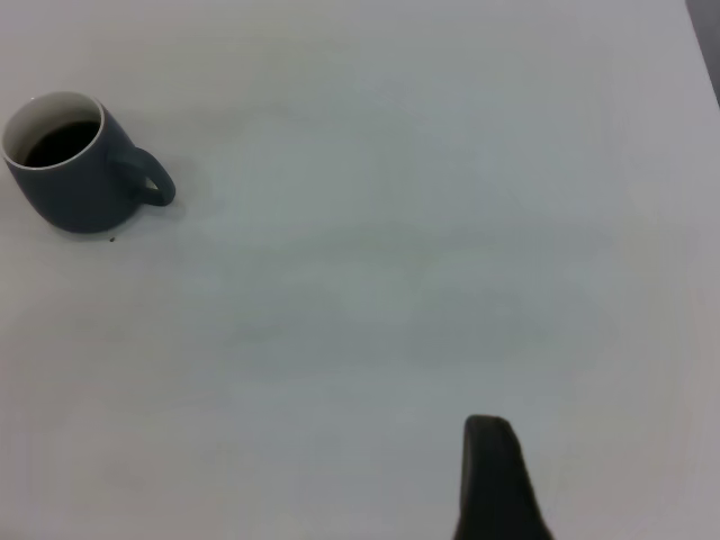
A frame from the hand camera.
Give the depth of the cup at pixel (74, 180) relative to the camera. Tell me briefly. I'd estimate 49.7 cm.
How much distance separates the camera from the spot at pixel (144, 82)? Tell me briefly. About 63.8 cm from the camera.
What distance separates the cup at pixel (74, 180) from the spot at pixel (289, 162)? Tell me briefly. The distance is about 17.4 cm.
